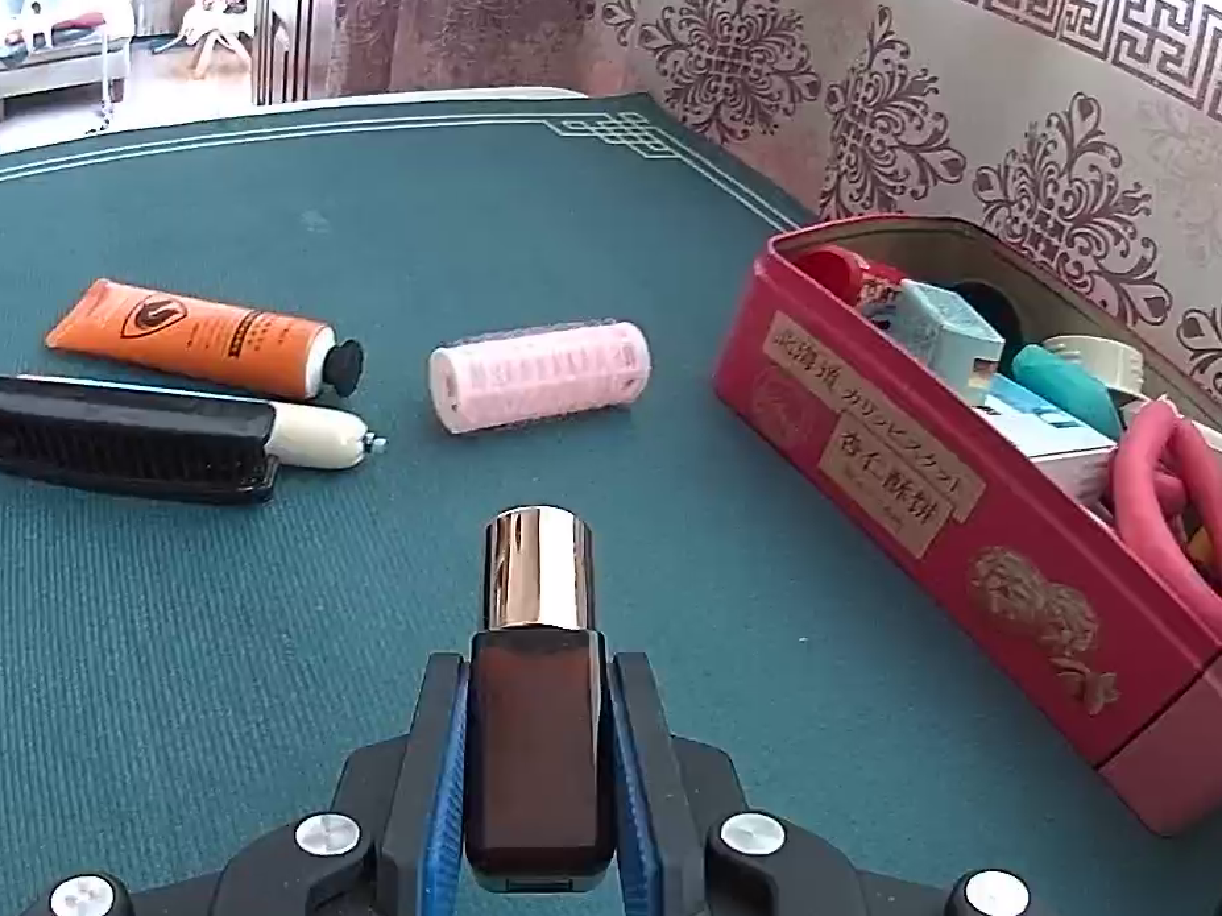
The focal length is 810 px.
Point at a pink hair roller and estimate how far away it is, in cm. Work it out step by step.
Position in the image: (539, 381)
Opposite edges: (533, 329), (545, 419)
Span in pixels = sqrt((545 - 533)**2 + (419 - 329)**2) = 91 px
Real span ~ 2.9 cm
Distance from the camera = focal length * real span / span in pixels = 810 * 2.9 / 91 = 25.8 cm
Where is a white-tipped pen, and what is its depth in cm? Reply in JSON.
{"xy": [326, 438], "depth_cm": 22.4}
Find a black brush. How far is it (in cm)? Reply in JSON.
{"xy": [115, 458], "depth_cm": 20.1}
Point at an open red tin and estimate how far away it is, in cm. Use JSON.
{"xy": [952, 517], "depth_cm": 22.0}
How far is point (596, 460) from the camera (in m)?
0.254
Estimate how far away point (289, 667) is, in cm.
18.2
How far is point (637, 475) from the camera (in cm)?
25.3
